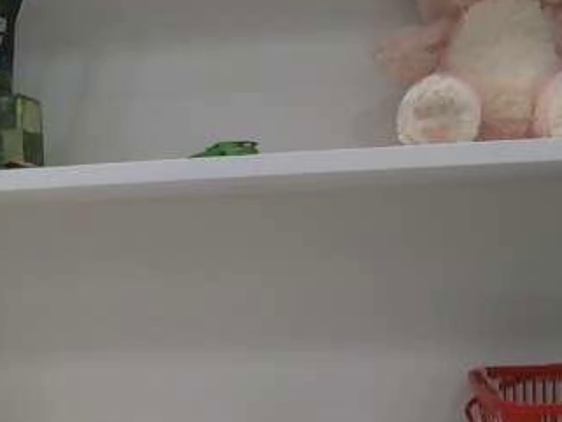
Query: The surface at x=216, y=107 or the surface at x=400, y=154: which one is farther away from the camera?
Result: the surface at x=216, y=107
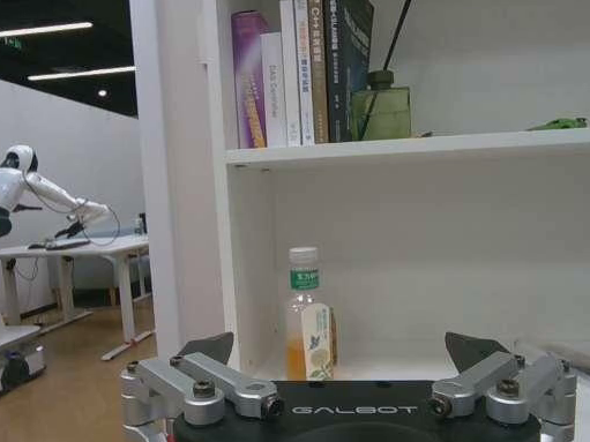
Query: The surface at x=40, y=159 or the surface at x=398, y=221: which one is farther away from the camera?
Result: the surface at x=40, y=159
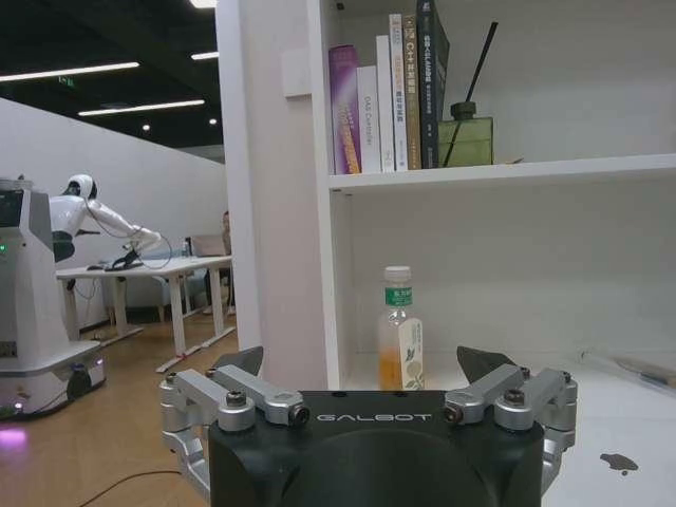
Query: The surface at x=520, y=44 or the surface at x=408, y=50: which one is farther away from the camera?
Result: the surface at x=520, y=44
